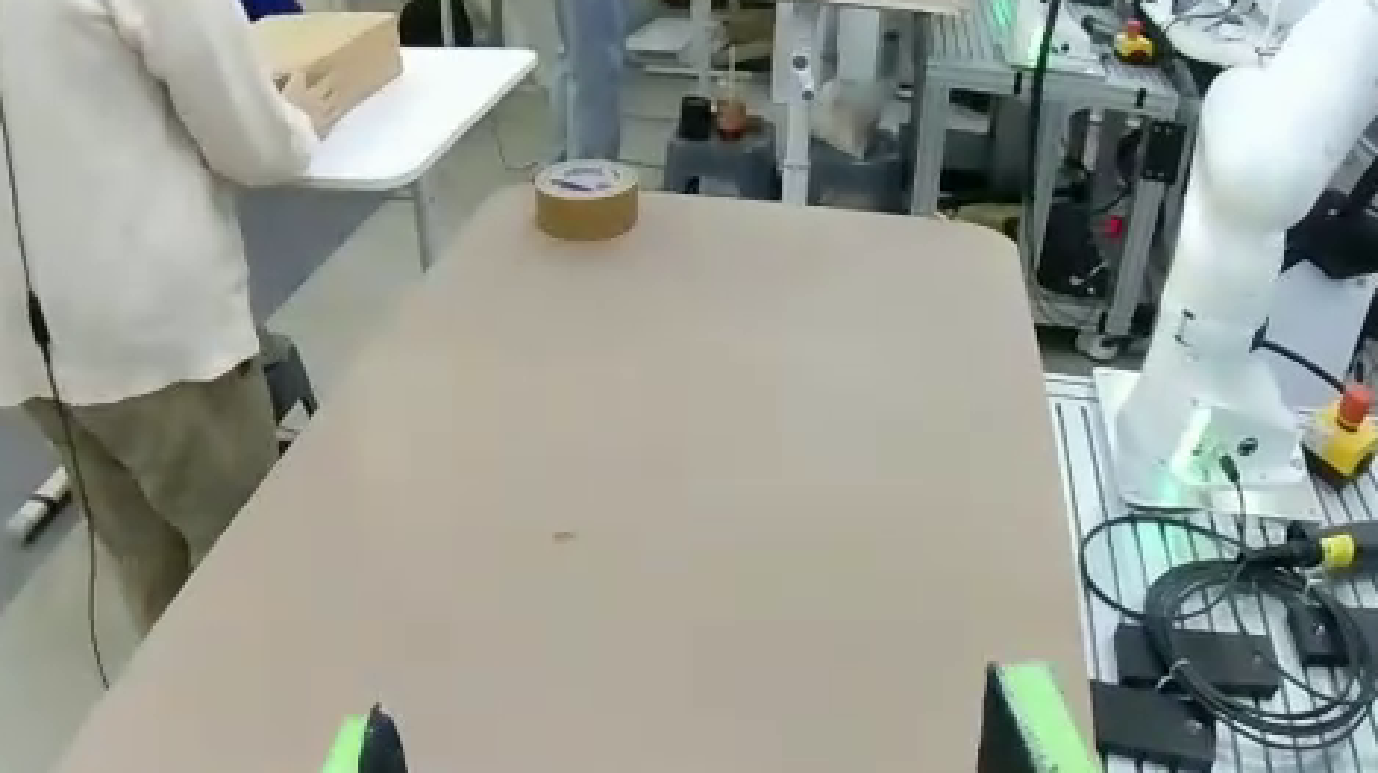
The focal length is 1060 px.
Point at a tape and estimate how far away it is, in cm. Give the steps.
Pixel: (586, 198)
Edges: (534, 205), (640, 197)
Span in the image = sqrt((640 - 534)**2 + (205 - 197)**2) = 106 px
True span ~ 11.1 cm
Distance = focal length * true span / span in the image = 1060 * 11.1 / 106 = 111.0 cm
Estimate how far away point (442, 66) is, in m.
1.688
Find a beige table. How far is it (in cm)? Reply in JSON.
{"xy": [712, 504], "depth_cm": 75.8}
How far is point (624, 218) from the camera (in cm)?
111.4
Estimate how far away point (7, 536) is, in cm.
206.1
